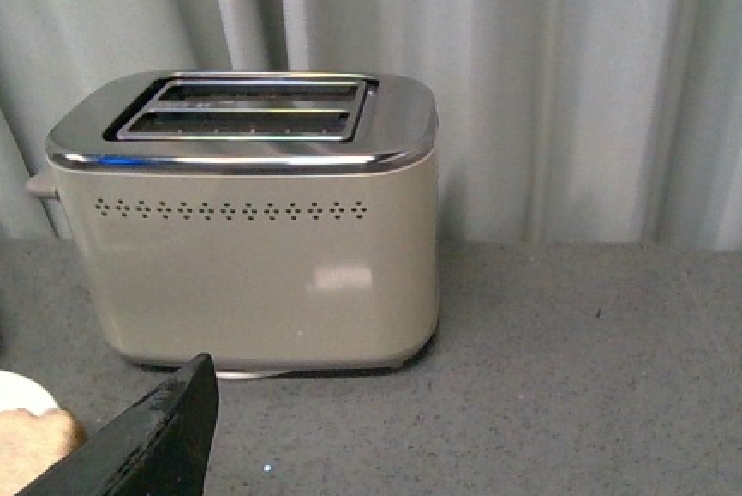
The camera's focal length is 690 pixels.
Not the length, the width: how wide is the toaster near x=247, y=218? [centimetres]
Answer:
23.8 cm
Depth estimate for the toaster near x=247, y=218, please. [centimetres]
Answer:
42.2 cm
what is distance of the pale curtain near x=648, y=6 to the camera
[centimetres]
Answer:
54.3 cm
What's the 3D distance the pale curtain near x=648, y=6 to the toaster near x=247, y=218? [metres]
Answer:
0.355 m
